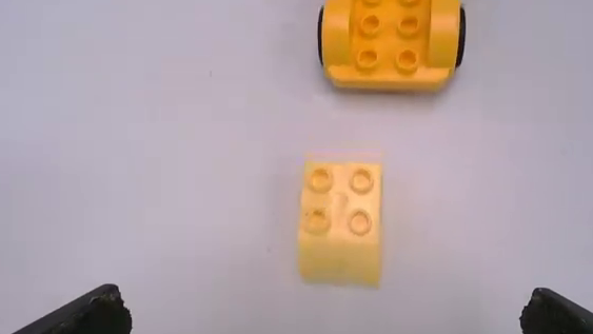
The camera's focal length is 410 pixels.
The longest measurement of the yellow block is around 48 millimetres.
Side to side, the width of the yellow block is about 31 millimetres.
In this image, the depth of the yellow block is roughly 155 millimetres.
